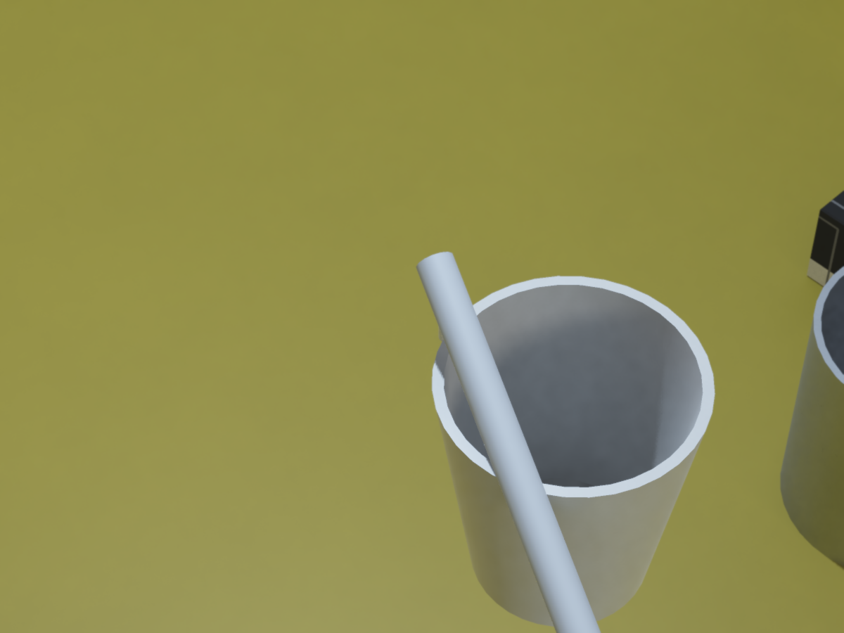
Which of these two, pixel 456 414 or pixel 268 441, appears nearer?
pixel 456 414

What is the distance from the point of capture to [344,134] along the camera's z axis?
41.26 inches

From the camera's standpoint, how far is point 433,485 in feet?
2.981

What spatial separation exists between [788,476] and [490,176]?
0.230 meters

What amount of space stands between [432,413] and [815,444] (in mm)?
177

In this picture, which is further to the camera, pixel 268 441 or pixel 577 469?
pixel 268 441

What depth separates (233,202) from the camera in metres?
1.018

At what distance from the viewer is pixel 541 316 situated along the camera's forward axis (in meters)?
0.559

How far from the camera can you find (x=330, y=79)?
107.4 cm

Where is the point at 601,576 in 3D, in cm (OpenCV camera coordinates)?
(4.7, 6.8, 54.9)

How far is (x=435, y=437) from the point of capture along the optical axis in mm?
926

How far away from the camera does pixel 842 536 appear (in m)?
0.867

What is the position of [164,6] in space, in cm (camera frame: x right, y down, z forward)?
(-13.6, -16.4, 111.1)

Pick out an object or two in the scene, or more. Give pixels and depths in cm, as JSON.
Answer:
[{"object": "cup", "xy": [581, 426], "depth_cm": 58.6}]

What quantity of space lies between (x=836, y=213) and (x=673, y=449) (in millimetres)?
419

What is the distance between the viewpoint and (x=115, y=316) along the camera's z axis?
3.189 ft

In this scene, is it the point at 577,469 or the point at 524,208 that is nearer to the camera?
the point at 577,469

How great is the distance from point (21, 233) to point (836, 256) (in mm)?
385
